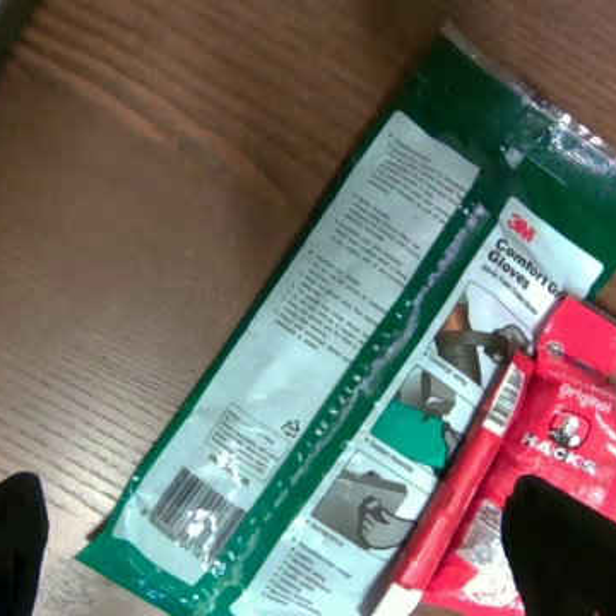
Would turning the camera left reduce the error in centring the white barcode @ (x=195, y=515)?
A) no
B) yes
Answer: B)
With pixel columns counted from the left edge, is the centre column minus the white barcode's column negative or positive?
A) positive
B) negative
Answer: A)
